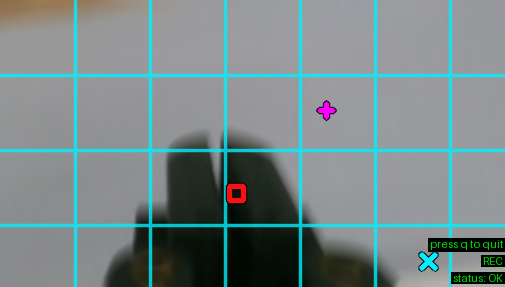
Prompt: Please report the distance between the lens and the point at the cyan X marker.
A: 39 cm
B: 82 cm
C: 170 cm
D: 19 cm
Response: D

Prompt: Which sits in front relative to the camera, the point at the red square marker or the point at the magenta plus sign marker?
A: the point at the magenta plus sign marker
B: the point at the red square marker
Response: B

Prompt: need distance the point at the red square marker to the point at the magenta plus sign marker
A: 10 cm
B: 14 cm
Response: B

